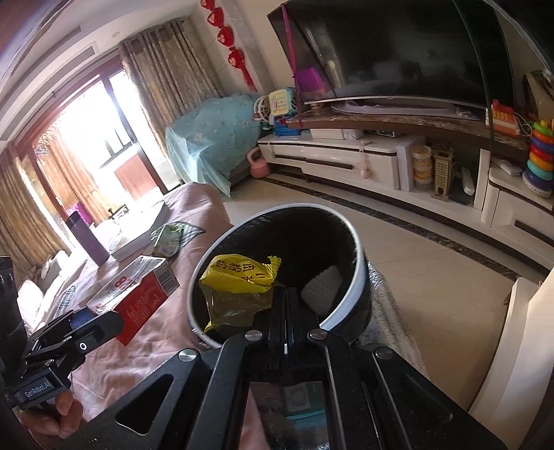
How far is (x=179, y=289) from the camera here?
0.262 meters

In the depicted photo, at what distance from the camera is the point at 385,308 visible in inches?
16.59

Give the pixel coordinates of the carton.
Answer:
(139, 294)

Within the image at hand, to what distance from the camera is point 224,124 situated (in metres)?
1.551

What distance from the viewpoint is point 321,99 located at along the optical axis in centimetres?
109.6

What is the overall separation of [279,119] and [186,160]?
972 millimetres

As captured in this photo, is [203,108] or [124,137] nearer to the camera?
[203,108]

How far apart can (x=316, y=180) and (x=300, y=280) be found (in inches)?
44.74

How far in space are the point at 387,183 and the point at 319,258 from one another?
2.501 ft

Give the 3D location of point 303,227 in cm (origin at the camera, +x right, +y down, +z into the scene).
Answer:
(2.9, -1.4, 28.7)

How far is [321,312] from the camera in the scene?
29.3 cm

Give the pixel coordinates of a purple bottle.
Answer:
(83,239)

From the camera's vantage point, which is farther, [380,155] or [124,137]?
[124,137]

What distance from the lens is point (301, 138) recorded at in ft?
4.010

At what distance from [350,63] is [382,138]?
0.439 meters

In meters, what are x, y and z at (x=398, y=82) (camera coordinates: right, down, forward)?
(0.525, -0.699, 0.661)

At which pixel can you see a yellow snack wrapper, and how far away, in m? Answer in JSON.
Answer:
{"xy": [239, 280], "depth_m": 0.111}

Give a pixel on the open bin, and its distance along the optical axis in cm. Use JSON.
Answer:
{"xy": [343, 222], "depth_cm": 22.3}

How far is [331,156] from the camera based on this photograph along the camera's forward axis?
1.062m

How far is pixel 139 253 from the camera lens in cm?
42.6

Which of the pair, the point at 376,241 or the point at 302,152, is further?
the point at 302,152
